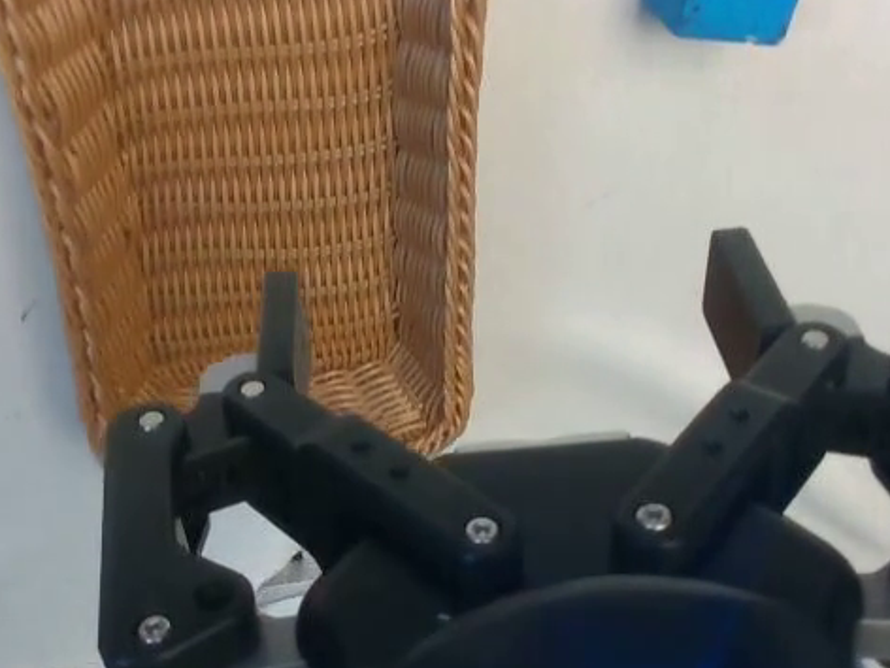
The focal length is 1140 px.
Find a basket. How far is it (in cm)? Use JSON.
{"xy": [249, 180], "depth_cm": 54.2}
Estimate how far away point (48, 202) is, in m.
0.488
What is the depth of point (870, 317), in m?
0.655
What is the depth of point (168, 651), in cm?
13.6
